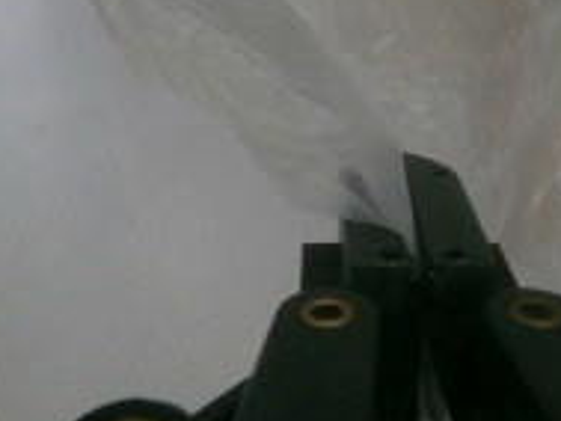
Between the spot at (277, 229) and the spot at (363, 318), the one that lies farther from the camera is the spot at (277, 229).
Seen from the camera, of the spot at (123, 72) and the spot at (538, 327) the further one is the spot at (123, 72).
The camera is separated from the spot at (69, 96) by 258 mm.
